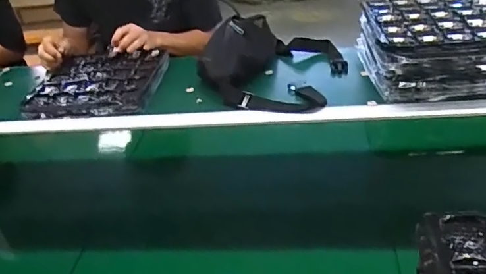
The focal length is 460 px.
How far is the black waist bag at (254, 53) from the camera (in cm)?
100.0
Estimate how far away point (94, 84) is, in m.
1.062
